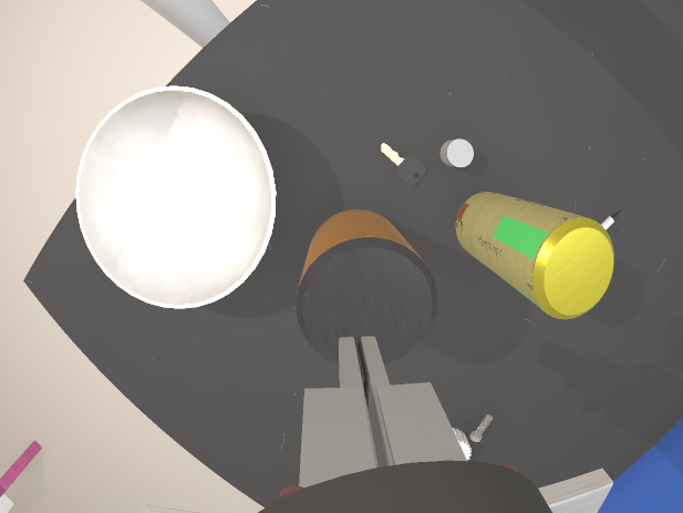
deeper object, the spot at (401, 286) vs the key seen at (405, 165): the key seen at (405, 165)
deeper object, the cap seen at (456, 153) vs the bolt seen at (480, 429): the bolt
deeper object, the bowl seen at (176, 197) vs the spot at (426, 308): the bowl seen at (176, 197)
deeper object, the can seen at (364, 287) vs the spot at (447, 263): the spot at (447, 263)
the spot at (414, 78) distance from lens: 0.262 meters
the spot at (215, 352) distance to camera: 0.316 meters
